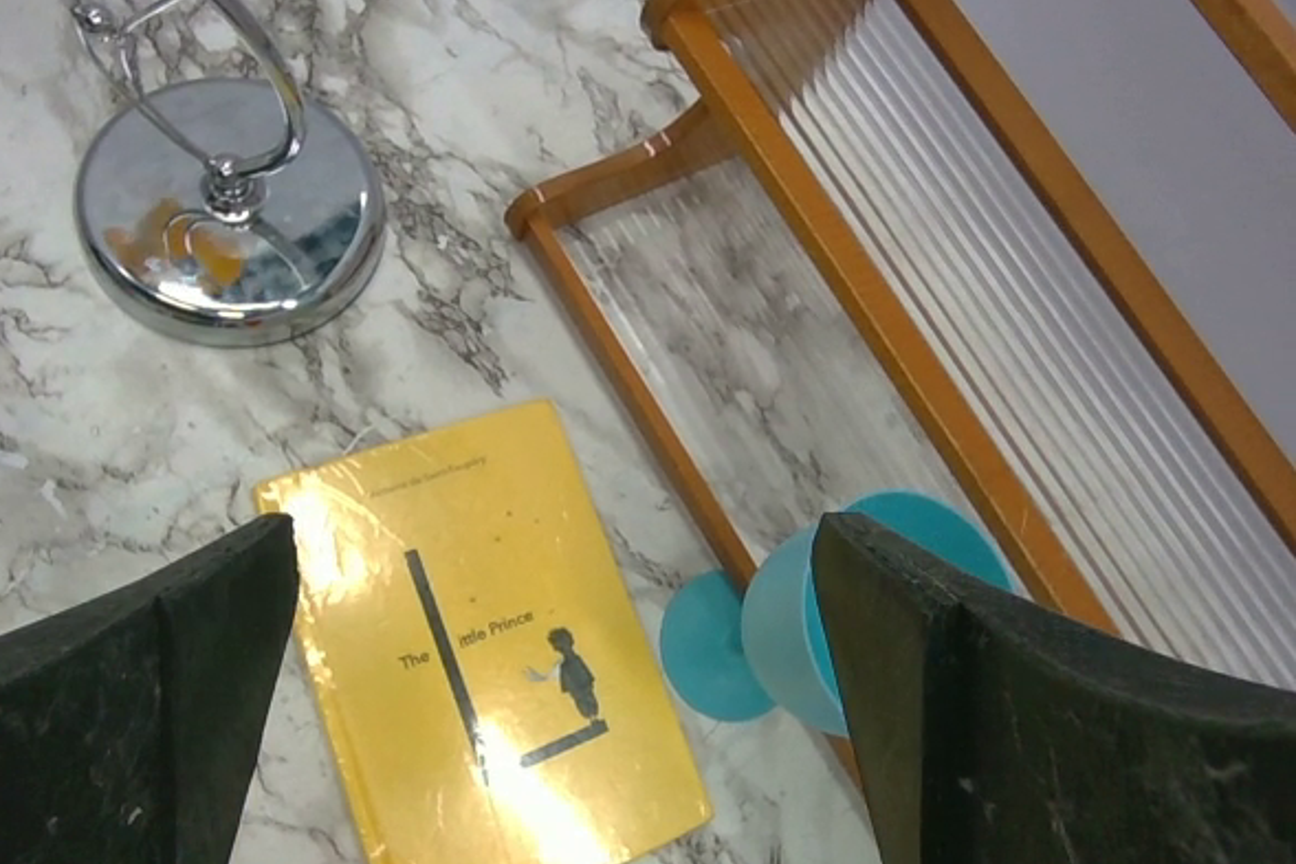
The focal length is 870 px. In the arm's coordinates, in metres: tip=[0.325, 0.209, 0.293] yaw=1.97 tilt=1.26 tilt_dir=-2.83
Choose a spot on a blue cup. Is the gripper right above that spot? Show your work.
Blue cup: at (764, 632)
Where the gripper would land: (426, 667)
Error right in the image ≈ 0.110 m
Error up in the image ≈ 0.003 m
Image right, in the arm's axes = (cos(yaw), sin(yaw)) = (cos(1.97), sin(1.97)) = (-0.389, 0.921)
Image up, in the arm's axes = (-sin(yaw), cos(yaw)) = (-0.921, -0.389)
Move = error right × image right + error up × image up = 0.110 × (-0.389, 0.921) + 0.003 × (-0.921, -0.389) = (-0.046, 0.100) m
New position = tip + move = (0.325, 0.209) + (-0.046, 0.100) = (0.279, 0.309) m
Length of the move = √((-0.046)² + 0.100²) = 0.110 m
Lined up (within 0.02 m)? 0.110 ≥ 0.02, so no
